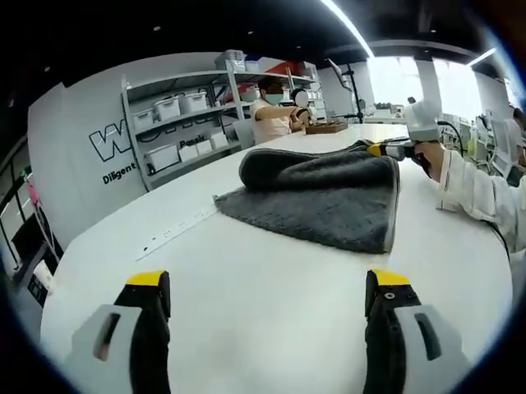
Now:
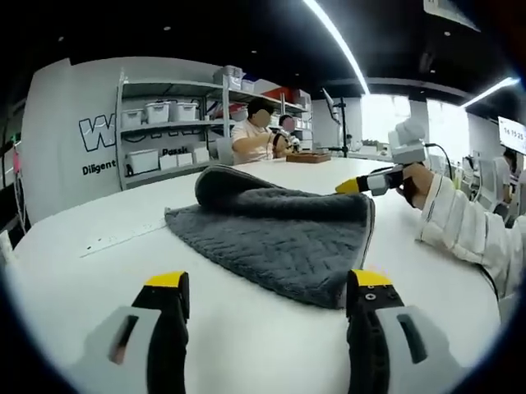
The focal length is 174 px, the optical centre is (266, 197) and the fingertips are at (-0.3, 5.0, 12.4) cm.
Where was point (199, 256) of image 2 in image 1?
[262, 231]
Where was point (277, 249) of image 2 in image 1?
[328, 213]
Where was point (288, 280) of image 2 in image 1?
[343, 236]
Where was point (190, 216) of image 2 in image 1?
[240, 198]
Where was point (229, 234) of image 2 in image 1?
[283, 207]
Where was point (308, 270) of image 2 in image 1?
[356, 226]
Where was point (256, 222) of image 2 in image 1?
[302, 194]
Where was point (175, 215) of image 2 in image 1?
[225, 200]
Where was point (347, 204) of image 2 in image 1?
[377, 170]
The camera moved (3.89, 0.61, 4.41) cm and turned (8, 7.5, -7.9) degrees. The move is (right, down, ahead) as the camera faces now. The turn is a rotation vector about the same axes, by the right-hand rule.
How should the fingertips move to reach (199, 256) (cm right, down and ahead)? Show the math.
In image 1: (262, 231)
Lens distortion: too large to triangulate
Depth by eye ~ 21.2 cm
Right of the camera ~ -9.0 cm
Down from the camera ~ 7.9 cm
From the fingertips = (right, down, depth) - fingertips = (-9.0, 7.9, 21.2) - (-0.3, 5.0, 12.4) = (-8.7, 2.9, 8.8) cm
Between the fingers? no
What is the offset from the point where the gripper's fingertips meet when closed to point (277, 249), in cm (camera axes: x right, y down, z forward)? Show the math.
In image 1: (328, 213)
Lens distortion: too large to triangulate
Depth by eye ~ 20.7 cm
Right of the camera ~ 1.4 cm
Down from the camera ~ 6.4 cm
From the fingertips = (right, down, depth) - fingertips = (1.4, 6.4, 20.7) - (-0.3, 5.0, 12.4) = (1.7, 1.4, 8.3) cm
Between the fingers? no
